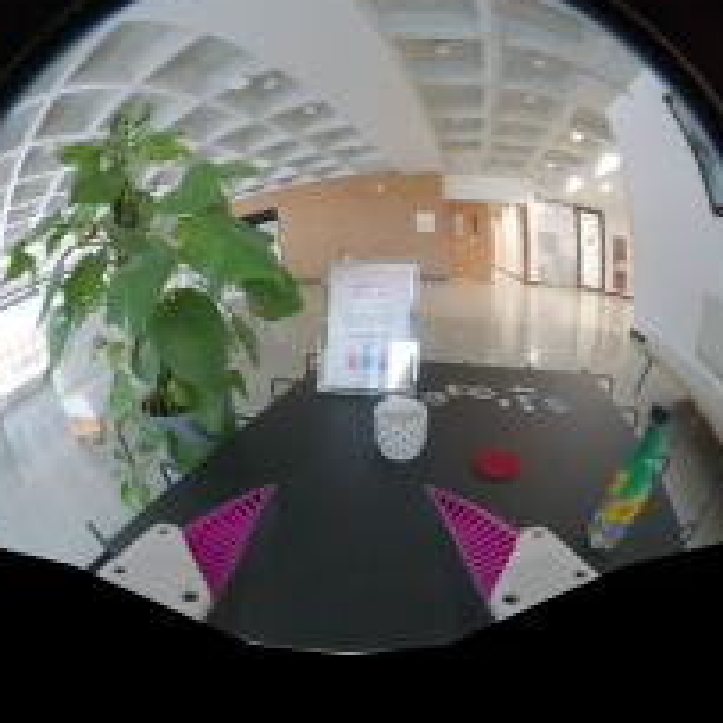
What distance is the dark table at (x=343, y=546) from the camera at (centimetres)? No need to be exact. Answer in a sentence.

The z-distance from the camera to the dark table at (x=343, y=546) is 34 centimetres.

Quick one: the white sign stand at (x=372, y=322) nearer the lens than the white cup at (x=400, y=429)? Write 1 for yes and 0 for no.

0

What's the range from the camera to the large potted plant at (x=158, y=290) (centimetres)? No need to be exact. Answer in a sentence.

The large potted plant at (x=158, y=290) sits 40 centimetres from the camera.

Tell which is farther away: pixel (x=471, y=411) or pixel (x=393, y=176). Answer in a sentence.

Comparing pixel (x=471, y=411) with pixel (x=393, y=176), the object at greater depth is pixel (x=393, y=176).

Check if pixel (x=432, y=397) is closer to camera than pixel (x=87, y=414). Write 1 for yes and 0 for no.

1

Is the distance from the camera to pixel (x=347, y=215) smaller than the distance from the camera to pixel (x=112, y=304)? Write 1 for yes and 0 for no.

0

